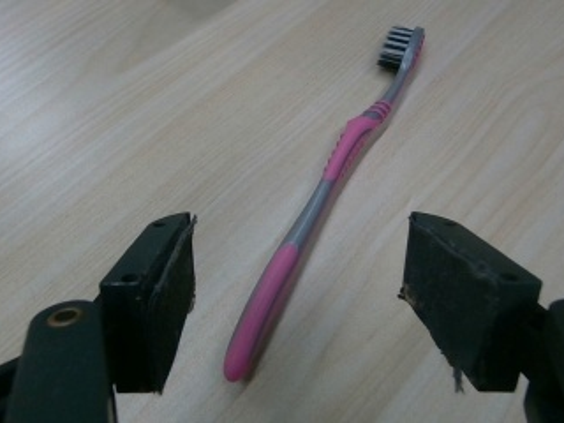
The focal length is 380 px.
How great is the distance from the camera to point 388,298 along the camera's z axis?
13.8 centimetres

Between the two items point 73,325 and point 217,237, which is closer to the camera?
point 73,325

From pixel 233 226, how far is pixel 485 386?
10.4 centimetres

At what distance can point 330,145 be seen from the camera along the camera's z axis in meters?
0.173

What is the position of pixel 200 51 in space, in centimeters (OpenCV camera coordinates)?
(-4.5, -8.8, 20.9)

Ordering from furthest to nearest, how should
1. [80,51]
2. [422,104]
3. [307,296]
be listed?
[80,51], [422,104], [307,296]

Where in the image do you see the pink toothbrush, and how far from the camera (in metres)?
(318, 207), 0.150 metres

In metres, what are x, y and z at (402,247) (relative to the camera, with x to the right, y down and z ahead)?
(0.046, 0.014, 0.148)

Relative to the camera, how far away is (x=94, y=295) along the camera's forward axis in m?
0.143

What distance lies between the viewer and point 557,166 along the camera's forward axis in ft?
0.534

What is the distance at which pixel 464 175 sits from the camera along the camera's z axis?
0.533ft

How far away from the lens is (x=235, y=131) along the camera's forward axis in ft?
0.590

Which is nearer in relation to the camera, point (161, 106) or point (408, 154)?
point (408, 154)

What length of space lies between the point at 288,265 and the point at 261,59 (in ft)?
0.396

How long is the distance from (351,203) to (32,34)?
0.714ft

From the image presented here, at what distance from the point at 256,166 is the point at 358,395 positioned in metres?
0.098

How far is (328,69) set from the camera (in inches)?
7.78

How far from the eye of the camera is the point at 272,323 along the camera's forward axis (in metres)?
0.135
